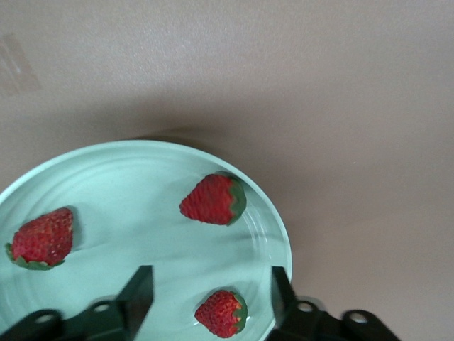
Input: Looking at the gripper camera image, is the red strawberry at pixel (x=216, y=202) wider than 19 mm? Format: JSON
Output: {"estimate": true}
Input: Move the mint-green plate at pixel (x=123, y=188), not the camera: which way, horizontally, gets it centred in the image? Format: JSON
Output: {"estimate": "right"}
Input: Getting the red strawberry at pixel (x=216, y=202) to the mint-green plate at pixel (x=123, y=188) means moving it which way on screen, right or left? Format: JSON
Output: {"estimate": "left"}
